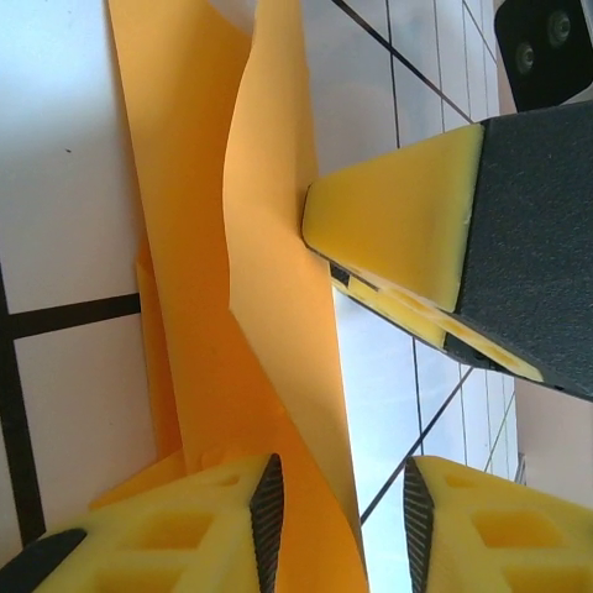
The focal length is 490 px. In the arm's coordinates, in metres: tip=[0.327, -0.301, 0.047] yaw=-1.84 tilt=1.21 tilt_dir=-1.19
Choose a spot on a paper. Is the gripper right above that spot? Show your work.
Paper: pixel (255, 383)
Where the gripper would land: (198, 461)
Gap right in the image ≈ 0.017 m
Gap up in the image ≈ 0.017 m
Image right, in the arm's axes = (cos(yaw), sin(yaw)) = (cos(-1.84), sin(-1.84)) = (-0.266, -0.964)
Image up, in the arm's axes = (-sin(yaw), cos(yaw)) = (0.964, -0.266)
Move = gap right * image right + gap up * image up = 0.017 * (-0.266, -0.964) + 0.017 * (0.964, -0.266) = (0.012, -0.021) m
Target = tip + move = (0.327, -0.301) + (0.012, -0.021) = (0.339, -0.322) m
Length of the move = sqrt(0.012^2 + (-0.021)^2) = 0.024 m
Lined up (within 0.02 m)? 0.024 >= 0.02, so no
